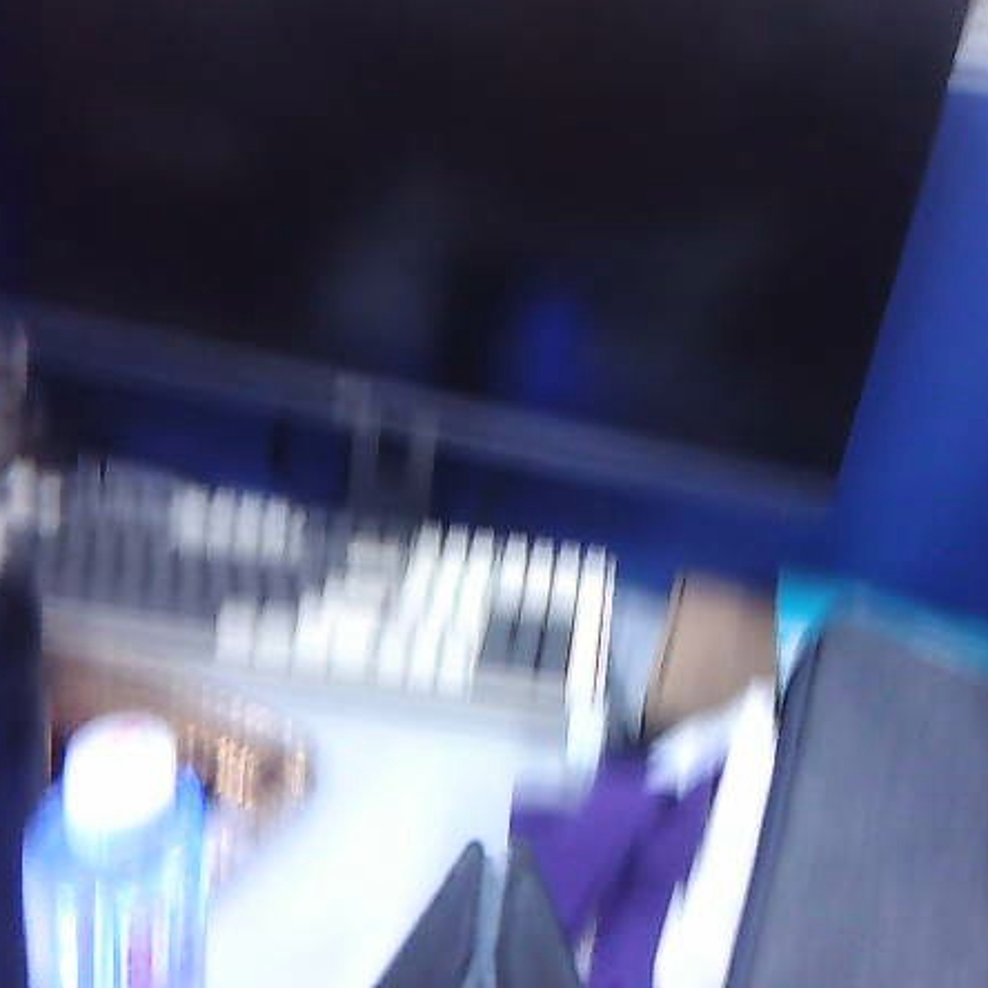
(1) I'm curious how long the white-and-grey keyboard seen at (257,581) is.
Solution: It's 15.0 inches long.
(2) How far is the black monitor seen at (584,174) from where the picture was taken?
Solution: The depth is 22.6 inches.
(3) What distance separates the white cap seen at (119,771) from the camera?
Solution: The white cap seen at (119,771) sits about 12.4 inches away.
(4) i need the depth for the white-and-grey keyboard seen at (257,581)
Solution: The camera is 26.2 inches from the white-and-grey keyboard seen at (257,581).
